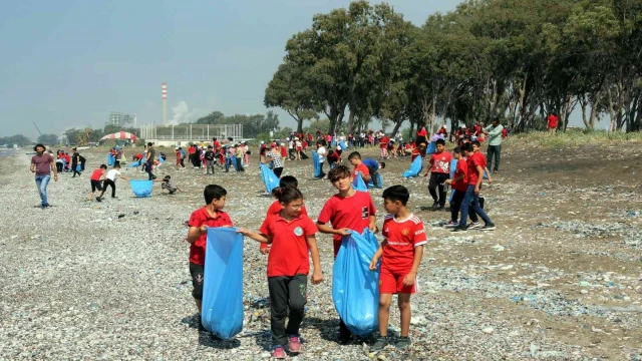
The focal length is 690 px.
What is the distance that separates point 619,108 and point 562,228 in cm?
2668

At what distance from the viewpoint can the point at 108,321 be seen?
7836 millimetres

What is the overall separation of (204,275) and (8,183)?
37.5 meters

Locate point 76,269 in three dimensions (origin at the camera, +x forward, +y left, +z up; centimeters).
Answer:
(1121, 397, -144)

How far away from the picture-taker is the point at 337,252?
6.87 m

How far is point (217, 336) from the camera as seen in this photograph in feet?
22.1

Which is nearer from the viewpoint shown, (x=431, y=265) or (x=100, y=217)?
(x=431, y=265)

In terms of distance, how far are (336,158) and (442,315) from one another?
20642 mm

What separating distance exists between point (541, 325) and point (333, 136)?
45564mm

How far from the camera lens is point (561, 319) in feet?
24.8

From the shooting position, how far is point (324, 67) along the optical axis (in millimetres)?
47719

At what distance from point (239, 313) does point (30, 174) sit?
4775cm

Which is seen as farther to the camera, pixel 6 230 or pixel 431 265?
pixel 6 230

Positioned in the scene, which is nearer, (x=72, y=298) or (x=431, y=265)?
(x=72, y=298)

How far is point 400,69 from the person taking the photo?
48.7 m

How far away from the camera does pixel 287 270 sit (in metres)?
6.26

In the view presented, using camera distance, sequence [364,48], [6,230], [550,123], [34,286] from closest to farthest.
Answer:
[34,286] → [6,230] → [550,123] → [364,48]

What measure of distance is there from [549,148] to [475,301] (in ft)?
73.8

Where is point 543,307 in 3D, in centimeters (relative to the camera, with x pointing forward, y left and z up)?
(805, -259, -148)

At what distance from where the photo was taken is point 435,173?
1609cm

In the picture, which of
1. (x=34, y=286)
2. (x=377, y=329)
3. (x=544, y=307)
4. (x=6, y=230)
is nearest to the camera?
(x=377, y=329)

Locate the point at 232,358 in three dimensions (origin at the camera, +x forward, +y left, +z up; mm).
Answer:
(6477, 834, -1673)

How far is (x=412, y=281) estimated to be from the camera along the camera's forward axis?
6145 millimetres
